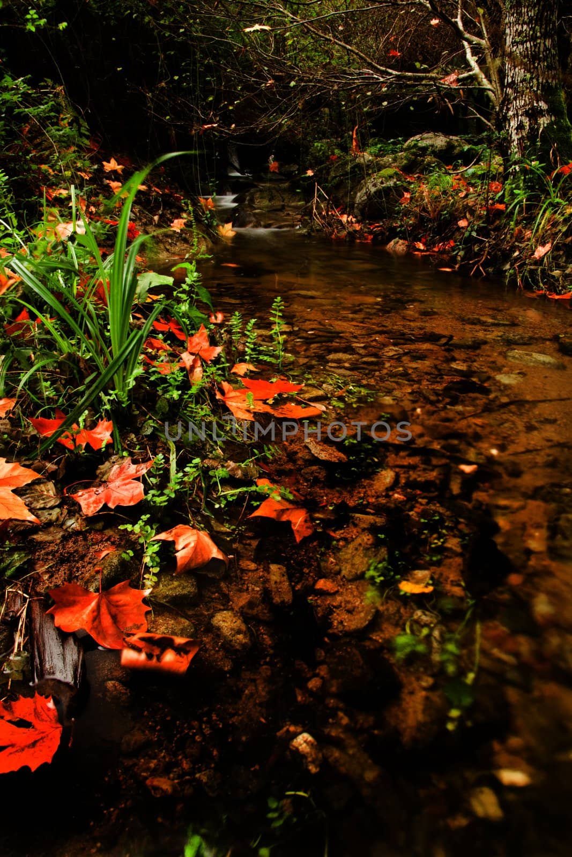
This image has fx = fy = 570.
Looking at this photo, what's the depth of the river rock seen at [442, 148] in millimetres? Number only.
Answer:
4869
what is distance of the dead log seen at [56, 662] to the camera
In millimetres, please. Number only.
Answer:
869
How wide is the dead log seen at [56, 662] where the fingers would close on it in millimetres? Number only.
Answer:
81
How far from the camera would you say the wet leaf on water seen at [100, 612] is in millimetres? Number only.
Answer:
923
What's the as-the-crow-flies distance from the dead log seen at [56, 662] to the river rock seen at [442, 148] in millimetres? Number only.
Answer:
5146
